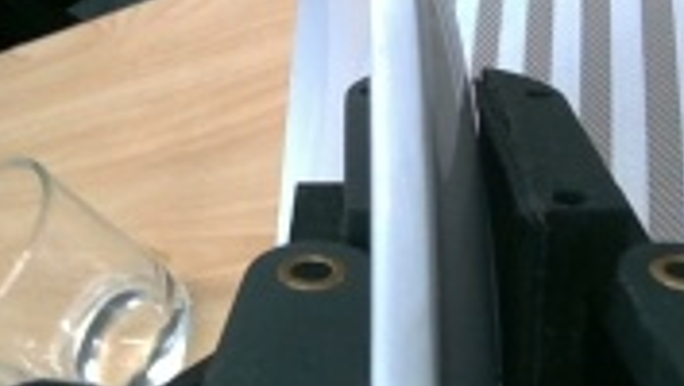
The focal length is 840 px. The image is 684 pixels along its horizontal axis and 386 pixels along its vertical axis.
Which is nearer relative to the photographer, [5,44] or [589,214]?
[589,214]

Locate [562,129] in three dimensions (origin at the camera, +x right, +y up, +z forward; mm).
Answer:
(24, 7, 91)

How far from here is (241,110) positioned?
394 millimetres

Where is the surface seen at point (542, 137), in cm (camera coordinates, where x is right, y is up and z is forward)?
(2.2, 0.6, 8.9)

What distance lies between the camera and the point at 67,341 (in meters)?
0.297

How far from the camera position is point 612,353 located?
0.252ft

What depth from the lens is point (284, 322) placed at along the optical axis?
0.068 m

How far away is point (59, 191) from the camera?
292 mm

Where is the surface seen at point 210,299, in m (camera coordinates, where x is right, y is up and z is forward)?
(-0.051, -0.040, 0.339)

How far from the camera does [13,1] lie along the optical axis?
63.42 inches

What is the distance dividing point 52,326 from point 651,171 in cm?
20.0

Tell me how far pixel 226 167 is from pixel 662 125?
0.191 m

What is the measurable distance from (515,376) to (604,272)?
1.4 centimetres

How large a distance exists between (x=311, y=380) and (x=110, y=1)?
1943 millimetres

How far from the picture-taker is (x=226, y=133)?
1.285 feet

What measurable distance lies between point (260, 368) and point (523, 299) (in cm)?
2.8

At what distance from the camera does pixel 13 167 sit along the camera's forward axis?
1.019 feet

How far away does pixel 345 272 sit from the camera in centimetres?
7.4

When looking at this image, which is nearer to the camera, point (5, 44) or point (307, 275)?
point (307, 275)

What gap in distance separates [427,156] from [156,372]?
10.70 inches
